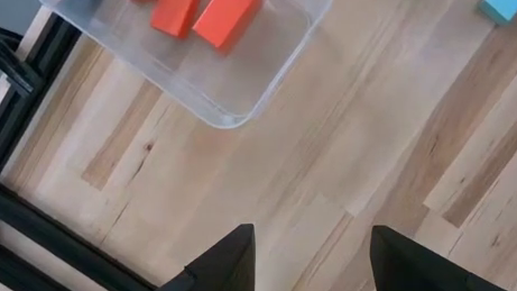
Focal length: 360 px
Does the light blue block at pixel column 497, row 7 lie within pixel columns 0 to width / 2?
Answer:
No
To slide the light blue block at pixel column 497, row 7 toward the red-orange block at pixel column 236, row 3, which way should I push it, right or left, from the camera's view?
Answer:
Left
